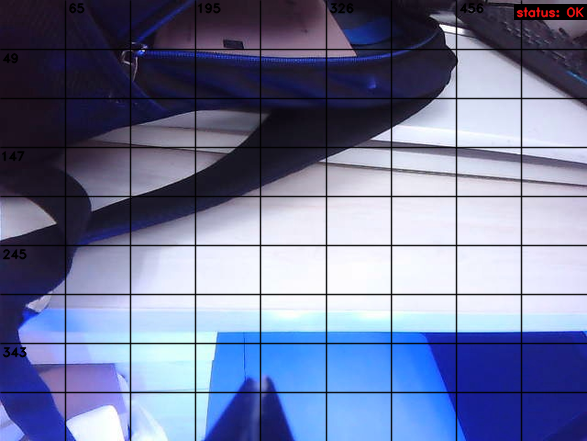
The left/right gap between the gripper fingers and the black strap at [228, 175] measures 0.05m left.
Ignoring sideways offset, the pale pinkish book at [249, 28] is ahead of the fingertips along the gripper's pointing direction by 0.32m.
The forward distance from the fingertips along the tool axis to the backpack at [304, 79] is 0.23m.
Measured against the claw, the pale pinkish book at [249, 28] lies left.
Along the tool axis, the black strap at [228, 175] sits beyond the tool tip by 0.22m.
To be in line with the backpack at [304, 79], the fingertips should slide 0.01m right.
